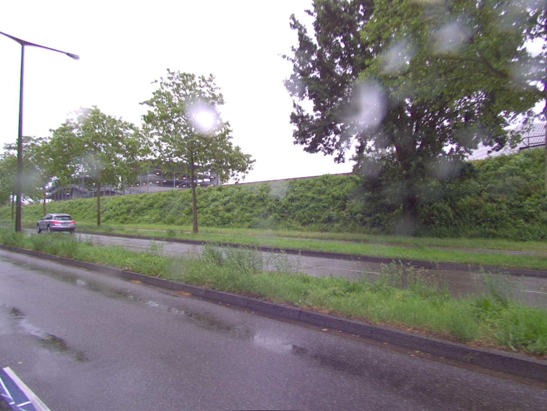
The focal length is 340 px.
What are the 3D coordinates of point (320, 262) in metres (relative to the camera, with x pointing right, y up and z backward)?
(1.90, -2.23, -13.86)

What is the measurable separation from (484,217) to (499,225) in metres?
1.16

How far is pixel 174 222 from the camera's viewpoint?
4393 cm

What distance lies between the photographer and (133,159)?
33.0 meters

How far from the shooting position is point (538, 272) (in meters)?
9.37

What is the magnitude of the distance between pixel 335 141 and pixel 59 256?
1906 cm

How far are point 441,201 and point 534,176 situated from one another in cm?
575

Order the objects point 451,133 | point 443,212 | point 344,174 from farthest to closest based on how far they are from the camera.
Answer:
point 344,174 → point 443,212 → point 451,133

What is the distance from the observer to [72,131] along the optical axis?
28461mm

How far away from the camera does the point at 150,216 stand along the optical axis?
4890cm

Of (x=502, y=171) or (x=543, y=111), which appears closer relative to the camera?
(x=543, y=111)

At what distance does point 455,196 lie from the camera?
21.5 metres

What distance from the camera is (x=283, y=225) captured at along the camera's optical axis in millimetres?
31829

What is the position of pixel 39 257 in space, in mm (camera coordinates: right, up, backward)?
(-8039, -1738, -11541)

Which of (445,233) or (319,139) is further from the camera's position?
(319,139)

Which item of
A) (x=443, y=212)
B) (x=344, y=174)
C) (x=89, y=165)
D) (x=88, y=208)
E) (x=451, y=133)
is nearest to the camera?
(x=451, y=133)

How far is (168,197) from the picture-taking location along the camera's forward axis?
54.0 m

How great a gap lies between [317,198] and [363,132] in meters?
14.7

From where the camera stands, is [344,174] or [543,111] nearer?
[543,111]

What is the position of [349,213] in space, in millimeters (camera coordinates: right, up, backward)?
(6484, -644, -29397)

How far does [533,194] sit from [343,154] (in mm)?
12198

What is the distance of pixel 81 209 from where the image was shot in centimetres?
7374

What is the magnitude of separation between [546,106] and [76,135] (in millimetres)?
34464
